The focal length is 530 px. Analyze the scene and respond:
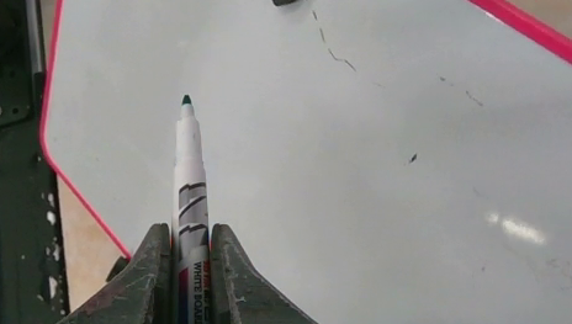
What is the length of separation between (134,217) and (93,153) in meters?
0.057

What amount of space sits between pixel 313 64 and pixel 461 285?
0.373 feet

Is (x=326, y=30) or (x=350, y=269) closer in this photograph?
(x=326, y=30)

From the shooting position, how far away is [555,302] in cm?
21.3

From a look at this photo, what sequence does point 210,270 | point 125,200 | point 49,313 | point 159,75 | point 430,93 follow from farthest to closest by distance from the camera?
1. point 49,313
2. point 125,200
3. point 159,75
4. point 430,93
5. point 210,270

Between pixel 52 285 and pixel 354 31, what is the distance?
0.345 m

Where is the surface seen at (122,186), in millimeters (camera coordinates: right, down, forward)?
(-113, 17, 355)

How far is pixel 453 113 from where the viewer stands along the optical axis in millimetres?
217

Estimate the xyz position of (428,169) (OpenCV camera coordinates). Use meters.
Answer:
(0.057, 0.003, 0.228)

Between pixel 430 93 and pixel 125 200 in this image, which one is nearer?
pixel 430 93

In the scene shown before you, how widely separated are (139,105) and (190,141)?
0.581 ft

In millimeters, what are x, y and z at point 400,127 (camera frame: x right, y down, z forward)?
(46, -14, 231)

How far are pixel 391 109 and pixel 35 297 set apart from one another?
0.355m

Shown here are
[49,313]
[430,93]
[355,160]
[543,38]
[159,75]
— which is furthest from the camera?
[49,313]

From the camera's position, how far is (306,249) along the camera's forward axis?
0.276m

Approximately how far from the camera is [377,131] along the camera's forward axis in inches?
9.34

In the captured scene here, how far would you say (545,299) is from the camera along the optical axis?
0.704 feet

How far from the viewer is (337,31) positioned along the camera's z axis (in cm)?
23.6

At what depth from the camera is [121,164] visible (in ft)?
1.144

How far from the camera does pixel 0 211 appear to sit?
1.489 ft

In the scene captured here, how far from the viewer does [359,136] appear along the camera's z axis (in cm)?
24.3

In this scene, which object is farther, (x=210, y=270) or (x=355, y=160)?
(x=355, y=160)
